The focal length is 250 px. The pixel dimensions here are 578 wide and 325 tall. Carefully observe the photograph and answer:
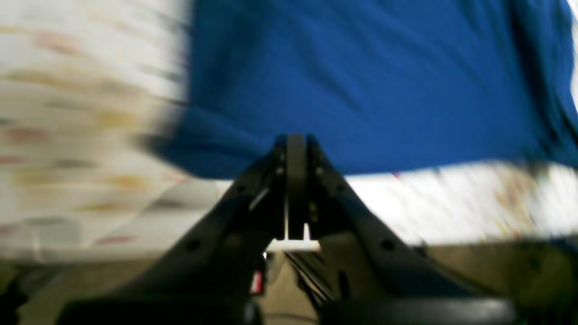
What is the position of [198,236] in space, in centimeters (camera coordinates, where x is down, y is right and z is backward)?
(1.9, -2.5, -6.6)

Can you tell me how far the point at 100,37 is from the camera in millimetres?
157

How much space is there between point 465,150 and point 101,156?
367 mm

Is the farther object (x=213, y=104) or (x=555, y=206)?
(x=555, y=206)

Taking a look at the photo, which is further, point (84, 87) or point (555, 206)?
point (555, 206)

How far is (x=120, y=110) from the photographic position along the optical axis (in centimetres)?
16.4

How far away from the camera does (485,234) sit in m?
0.33

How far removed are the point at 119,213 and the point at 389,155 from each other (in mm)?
240

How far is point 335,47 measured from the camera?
22.5 centimetres

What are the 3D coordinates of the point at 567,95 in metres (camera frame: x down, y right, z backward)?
(-0.110, 0.431, -0.376)

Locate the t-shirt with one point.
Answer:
[361,81]

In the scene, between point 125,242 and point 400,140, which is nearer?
point 125,242

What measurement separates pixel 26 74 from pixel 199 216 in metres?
0.14

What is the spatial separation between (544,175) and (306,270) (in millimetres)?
409

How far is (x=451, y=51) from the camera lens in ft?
0.93

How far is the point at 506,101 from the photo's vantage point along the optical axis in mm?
325

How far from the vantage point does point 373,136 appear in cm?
24.8

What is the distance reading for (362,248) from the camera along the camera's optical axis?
0.06 metres
